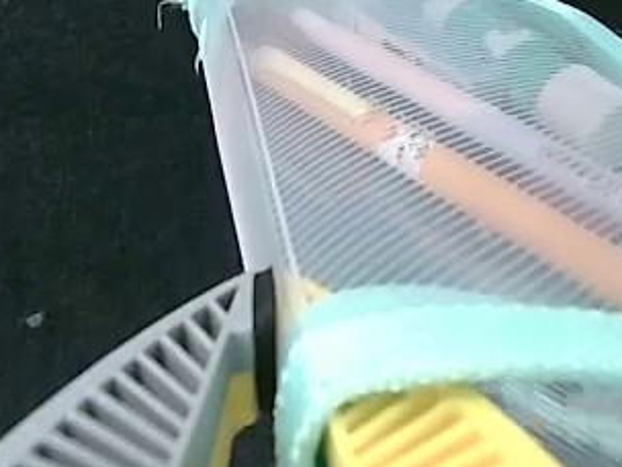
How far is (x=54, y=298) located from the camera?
0.277 meters

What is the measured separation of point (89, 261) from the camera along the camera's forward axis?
28.0cm

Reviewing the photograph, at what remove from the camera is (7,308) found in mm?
276

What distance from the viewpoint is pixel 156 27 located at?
300 mm

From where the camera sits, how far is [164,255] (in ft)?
0.928

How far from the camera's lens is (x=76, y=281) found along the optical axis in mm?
279

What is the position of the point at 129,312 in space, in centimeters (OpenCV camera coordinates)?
(-5.3, 2.3, 27.8)

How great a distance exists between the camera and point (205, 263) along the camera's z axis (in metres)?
0.283

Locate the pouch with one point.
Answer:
(359, 72)

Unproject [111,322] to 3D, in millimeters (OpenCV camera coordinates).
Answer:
(-58, 26, 277)

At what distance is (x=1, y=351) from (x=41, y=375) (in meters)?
0.014

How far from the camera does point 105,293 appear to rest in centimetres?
27.9
